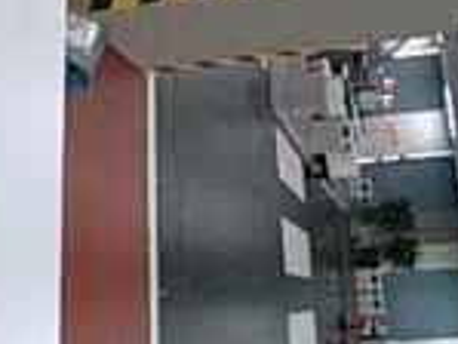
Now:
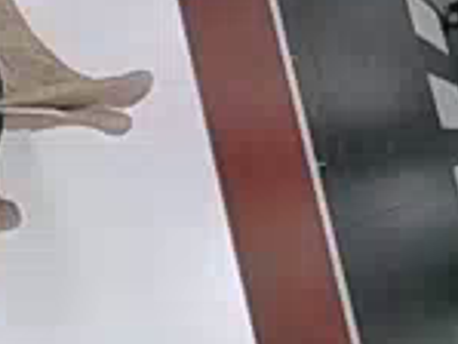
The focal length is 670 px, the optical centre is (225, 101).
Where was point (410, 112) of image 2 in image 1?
[258, 251]
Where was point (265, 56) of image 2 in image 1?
[132, 173]
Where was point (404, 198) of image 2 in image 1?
[236, 339]
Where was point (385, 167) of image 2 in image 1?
[224, 304]
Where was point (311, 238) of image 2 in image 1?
out of view
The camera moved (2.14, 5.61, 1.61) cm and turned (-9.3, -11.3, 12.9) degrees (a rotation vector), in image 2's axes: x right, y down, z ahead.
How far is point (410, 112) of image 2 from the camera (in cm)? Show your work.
Same point in image 1: (258, 251)
Lens distortion: small
Corrected for the turn = (258, 251) rotated by (9.3, 11.3, -12.9) degrees = (412, 117)
Parallax in y = 117 - 112 = 5 px, too small to triangulate
Depth ≈ 541.7 cm
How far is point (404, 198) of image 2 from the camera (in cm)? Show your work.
Same point in image 1: (236, 339)
Lens distortion: small
Corrected for the turn = (236, 339) rotated by (9.3, 11.3, -12.9) degrees = (407, 205)
Parallax in y = 205 - 198 = 7 px, too small to triangulate
Depth ≈ 446.2 cm
